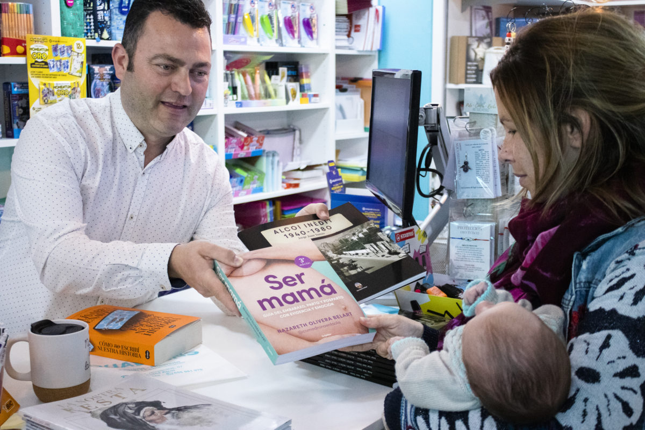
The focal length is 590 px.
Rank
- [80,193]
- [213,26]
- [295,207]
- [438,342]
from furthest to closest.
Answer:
1. [295,207]
2. [213,26]
3. [80,193]
4. [438,342]

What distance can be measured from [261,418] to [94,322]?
0.51 meters

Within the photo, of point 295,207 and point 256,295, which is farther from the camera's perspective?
point 295,207

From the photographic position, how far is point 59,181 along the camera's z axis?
1575 millimetres

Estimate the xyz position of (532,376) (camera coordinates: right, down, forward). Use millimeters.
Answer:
(283, 218, 803)

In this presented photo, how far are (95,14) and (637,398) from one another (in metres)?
2.73

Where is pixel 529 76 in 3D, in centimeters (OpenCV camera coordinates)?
(34, -23, 99)

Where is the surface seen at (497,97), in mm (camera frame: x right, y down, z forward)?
(318, -214, 1076)

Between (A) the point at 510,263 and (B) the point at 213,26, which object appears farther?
(B) the point at 213,26

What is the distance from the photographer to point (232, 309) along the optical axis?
3.92ft

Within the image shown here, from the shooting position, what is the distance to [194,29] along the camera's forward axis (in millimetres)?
1762

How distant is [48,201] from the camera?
1.53 metres

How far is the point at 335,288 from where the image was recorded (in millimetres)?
1121

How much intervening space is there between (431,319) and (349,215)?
289 millimetres

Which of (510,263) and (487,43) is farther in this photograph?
(487,43)

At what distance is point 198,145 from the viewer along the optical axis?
2.01 metres

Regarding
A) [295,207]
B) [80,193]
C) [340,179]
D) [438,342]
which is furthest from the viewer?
[295,207]

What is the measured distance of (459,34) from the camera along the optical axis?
3785mm

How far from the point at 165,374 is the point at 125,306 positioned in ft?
2.01

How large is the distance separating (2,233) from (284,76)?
236 centimetres

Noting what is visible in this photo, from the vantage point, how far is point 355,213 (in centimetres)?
134

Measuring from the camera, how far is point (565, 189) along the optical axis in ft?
3.22

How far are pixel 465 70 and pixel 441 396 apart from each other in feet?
10.2
